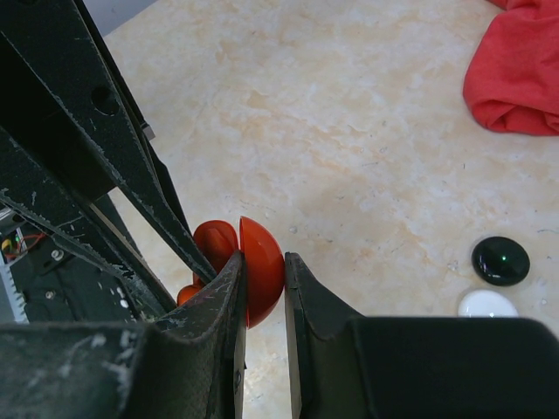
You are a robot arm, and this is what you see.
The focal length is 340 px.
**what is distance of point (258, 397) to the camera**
Approximately 33.6 cm.

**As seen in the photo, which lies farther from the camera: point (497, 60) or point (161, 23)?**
Point (161, 23).

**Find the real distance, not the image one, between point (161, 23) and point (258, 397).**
Approximately 60.1 cm.

